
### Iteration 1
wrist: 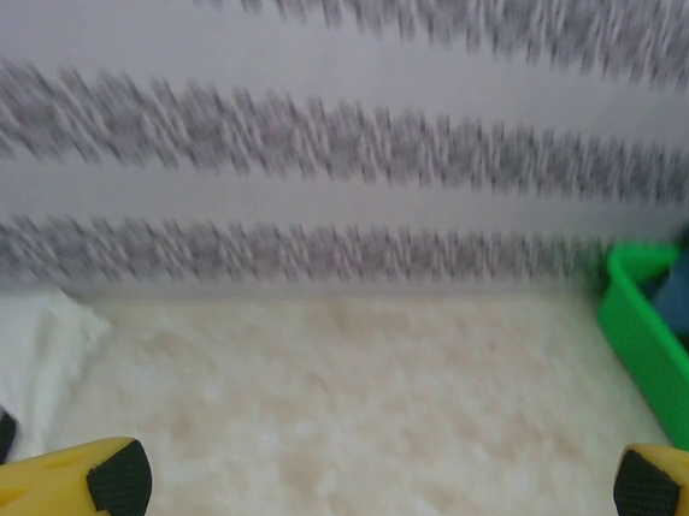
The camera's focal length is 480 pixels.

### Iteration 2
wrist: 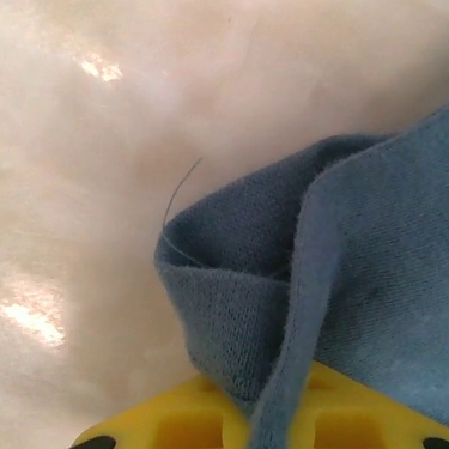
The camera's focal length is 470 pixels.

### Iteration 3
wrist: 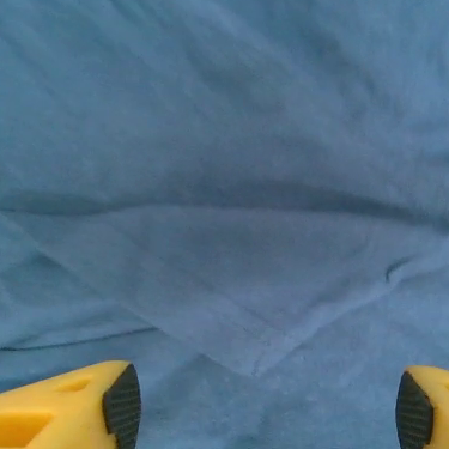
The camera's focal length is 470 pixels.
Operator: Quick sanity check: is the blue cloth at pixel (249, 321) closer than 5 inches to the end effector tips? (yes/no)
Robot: Yes
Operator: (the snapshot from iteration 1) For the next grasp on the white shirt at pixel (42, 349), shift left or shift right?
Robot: left
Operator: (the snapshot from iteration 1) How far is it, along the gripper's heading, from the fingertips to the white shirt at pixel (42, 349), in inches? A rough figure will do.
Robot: 11
